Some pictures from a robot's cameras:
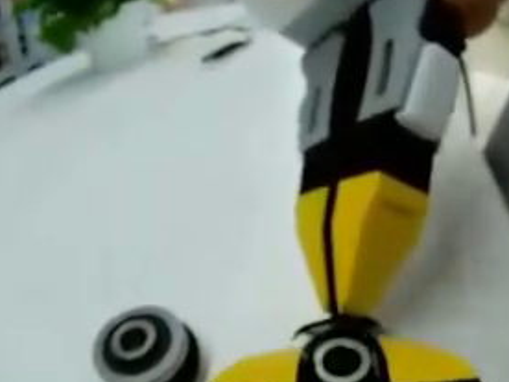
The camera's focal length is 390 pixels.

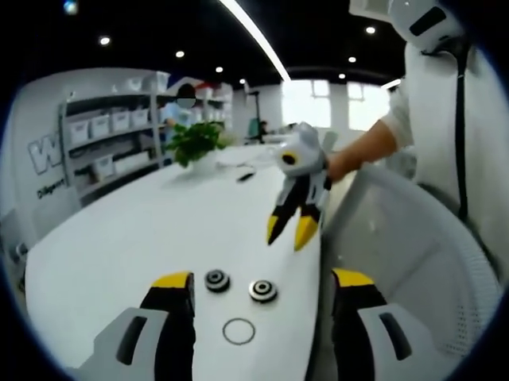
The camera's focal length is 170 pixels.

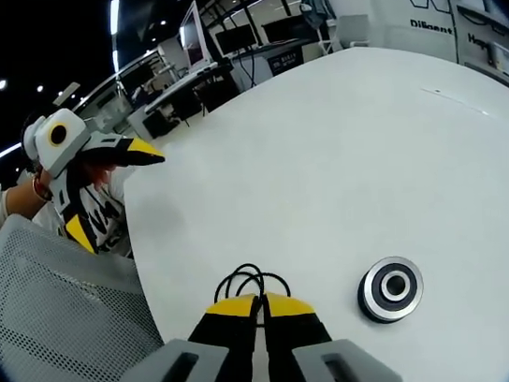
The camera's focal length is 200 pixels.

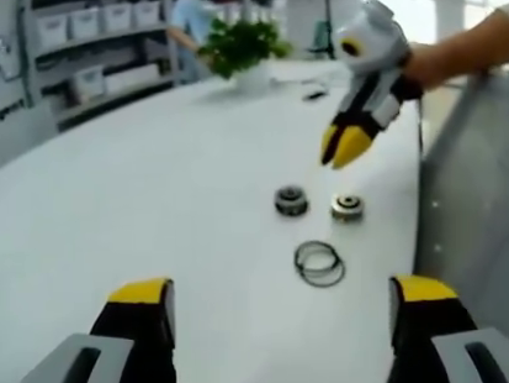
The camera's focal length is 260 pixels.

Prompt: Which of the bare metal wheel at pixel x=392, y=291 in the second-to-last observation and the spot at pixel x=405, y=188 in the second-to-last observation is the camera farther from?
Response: It's the spot at pixel x=405, y=188 in the second-to-last observation.

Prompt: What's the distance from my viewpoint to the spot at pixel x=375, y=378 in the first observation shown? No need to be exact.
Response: I'd estimate 0.11 m.

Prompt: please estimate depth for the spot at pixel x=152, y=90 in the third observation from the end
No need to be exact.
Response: Roughly 1.87 m.

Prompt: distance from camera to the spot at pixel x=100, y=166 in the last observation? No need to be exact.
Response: Estimated at 0.52 m.

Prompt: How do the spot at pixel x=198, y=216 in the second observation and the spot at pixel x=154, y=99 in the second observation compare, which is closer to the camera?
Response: The spot at pixel x=198, y=216 in the second observation, I think.

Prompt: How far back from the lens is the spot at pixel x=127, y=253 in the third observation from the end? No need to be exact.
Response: The camera is 0.32 m from the spot at pixel x=127, y=253 in the third observation from the end.

